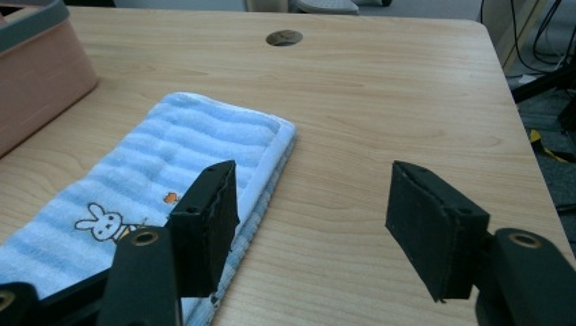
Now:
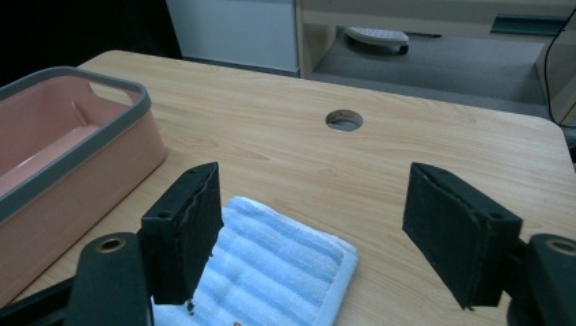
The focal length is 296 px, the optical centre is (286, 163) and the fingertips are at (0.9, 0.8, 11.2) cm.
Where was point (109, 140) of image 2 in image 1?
[17, 42]
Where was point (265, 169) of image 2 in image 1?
[205, 81]
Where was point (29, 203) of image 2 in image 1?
out of view
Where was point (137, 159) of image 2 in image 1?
[62, 76]
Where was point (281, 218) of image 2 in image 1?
[217, 104]
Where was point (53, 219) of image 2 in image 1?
out of view
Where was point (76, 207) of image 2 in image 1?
out of view
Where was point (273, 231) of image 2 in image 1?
[209, 116]
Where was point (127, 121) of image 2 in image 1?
[38, 25]
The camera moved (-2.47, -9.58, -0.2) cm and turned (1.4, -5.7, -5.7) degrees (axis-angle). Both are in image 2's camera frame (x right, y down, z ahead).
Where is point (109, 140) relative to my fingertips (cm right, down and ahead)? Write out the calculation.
Match in image 1: (17, 42)
Lens distortion: small
Without the rotation = (17, 42) rotated by (-1.4, 5.7, 5.7) degrees = (80, 37)
Parallax in y = 37 - 140 = -103 px
Pixels from centre = 37 - 163 = -126 px
Depth = (focal length * move down - pixels from centre * move ahead) / parallax = (296 * (-9.58) - (-126) * (-0.2)) / (-103) = (-2835.68 - 25.2) / (-103) = -2860.88 / (-103) = 27.8 cm
Right of the camera ~ -16.8 cm
Down from the camera ~ -2.2 cm
Offset = (right, down, depth) - fingertips = (-16.8, -2.2, 27.8) - (0.9, 0.8, 11.2) = (-17.7, -3.0, 16.6) cm
Between the fingers? no
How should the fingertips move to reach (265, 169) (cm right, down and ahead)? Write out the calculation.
Match in image 1: (205, 81)
Lens distortion: small
Without the rotation = (205, 81) rotated by (-1.4, 5.7, 5.7) degrees = (244, 84)
Parallax in y = 84 - 169 = -85 px
Pixels from centre = 84 - 163 = -79 px
Depth = (focal length * move down - pixels from centre * move ahead) / parallax = (296 * (-9.58) - (-79) * (-0.2)) / (-85) = (-2835.68 - 15.8) / (-85) = -2851.48 / (-85) = 33.5 cm
Right of the camera = (x - centre x) * depth / focal length = (265 - 286) * 33.5 / 296 = -2.4 cm
Down from the camera = (y - centre y) * depth / focal length = (169 - 163) * 33.5 / 296 = 0.7 cm
Offset = (right, down, depth) - fingertips = (-2.4, 0.7, 33.5) - (0.9, 0.8, 11.2) = (-3.3, -0.1, 22.3) cm
Between the fingers? no
